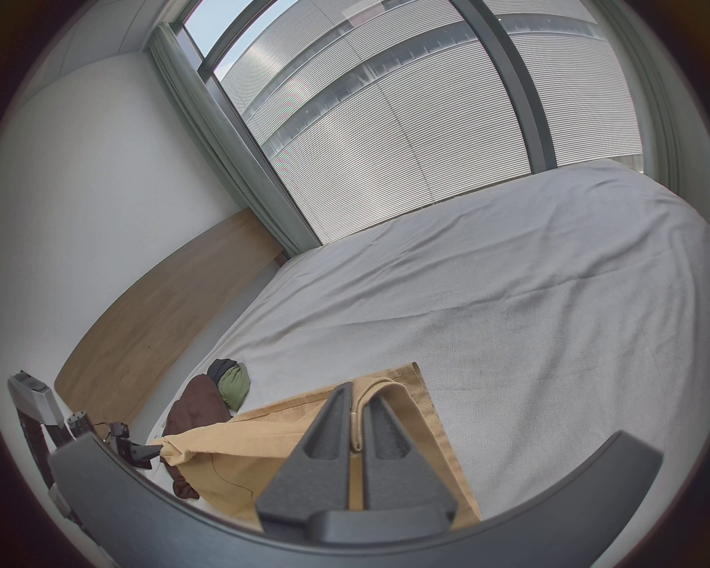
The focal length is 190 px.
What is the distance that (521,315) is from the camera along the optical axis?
0.232 metres

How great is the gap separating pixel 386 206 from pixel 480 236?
671mm

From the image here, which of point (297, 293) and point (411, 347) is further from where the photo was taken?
point (297, 293)

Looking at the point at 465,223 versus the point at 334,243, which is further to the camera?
the point at 334,243

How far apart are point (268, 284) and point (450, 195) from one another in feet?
3.714

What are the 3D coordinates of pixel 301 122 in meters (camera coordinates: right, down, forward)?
(-0.301, -0.913, 0.862)

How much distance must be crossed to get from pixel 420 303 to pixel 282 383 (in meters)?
0.346

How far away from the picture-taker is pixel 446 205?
74.4 centimetres

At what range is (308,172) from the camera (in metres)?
1.032

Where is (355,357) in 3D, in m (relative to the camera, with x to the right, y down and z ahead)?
(0.003, 0.138, 0.348)

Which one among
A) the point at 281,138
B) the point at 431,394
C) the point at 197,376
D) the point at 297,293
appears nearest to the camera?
the point at 431,394

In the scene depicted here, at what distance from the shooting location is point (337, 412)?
7.0cm

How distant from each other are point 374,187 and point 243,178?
2.622 ft

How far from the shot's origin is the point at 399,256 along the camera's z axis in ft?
1.882

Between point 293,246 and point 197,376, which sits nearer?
point 197,376

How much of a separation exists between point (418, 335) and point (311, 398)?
21.6cm

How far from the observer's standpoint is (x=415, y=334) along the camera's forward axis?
32.1cm

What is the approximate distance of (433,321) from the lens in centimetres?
32.4

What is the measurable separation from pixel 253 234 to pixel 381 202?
838mm

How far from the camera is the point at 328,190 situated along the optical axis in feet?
3.507

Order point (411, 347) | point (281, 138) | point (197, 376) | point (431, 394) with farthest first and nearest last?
point (281, 138) → point (197, 376) → point (411, 347) → point (431, 394)

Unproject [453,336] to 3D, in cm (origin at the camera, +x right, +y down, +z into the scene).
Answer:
(15.7, 8.3, 27.8)

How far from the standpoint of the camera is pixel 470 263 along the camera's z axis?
0.389 m
